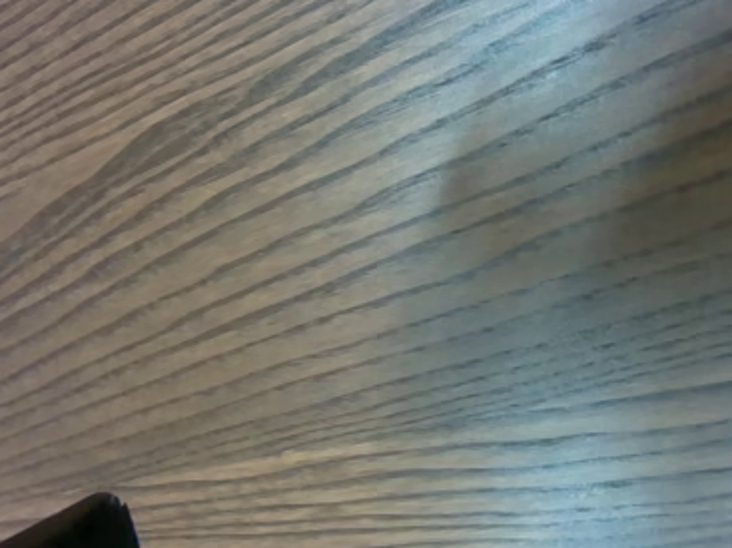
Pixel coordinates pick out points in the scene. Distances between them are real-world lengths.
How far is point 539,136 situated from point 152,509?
0.22 meters

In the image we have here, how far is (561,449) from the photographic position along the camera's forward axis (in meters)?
0.19

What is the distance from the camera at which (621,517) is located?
0.637 ft

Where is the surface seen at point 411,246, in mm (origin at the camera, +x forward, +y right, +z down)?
(190, 14, -8)

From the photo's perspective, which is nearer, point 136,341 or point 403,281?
point 403,281

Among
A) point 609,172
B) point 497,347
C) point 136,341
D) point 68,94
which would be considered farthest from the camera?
point 136,341

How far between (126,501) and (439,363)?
6.31 inches

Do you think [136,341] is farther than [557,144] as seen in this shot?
Yes

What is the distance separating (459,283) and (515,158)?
0.04 meters

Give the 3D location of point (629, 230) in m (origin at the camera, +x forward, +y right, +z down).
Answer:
(0.165, 0.070, -0.012)

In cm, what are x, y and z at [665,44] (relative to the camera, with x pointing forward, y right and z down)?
(14.8, 7.1, -5.5)

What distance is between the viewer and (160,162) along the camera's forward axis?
213 mm

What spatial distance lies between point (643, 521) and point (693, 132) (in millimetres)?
119

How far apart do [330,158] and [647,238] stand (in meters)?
0.09

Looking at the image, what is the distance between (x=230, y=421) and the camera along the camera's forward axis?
0.24 metres

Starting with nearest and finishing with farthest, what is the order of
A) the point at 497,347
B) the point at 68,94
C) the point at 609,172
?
the point at 609,172 < the point at 497,347 < the point at 68,94

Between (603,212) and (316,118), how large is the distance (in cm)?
8.4

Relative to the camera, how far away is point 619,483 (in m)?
0.19

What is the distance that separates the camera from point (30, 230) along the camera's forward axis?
0.24 metres

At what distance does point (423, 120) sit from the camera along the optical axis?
0.579ft

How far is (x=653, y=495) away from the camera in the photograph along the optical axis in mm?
188

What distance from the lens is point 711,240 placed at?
15.8cm

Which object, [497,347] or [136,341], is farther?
[136,341]
